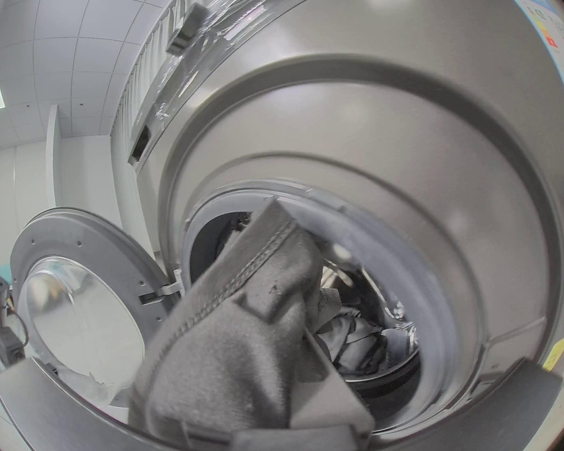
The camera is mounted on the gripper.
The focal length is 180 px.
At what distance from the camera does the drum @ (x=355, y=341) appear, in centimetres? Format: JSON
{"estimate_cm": 27.4}

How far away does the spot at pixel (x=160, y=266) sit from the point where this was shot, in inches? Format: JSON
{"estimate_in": 10.8}

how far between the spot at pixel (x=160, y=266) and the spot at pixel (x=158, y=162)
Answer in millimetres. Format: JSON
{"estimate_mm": 183}

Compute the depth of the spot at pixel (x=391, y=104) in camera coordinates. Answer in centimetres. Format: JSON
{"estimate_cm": 6.1}

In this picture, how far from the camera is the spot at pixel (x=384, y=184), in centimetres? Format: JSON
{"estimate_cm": 7.7}

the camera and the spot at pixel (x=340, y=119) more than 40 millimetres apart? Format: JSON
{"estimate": true}

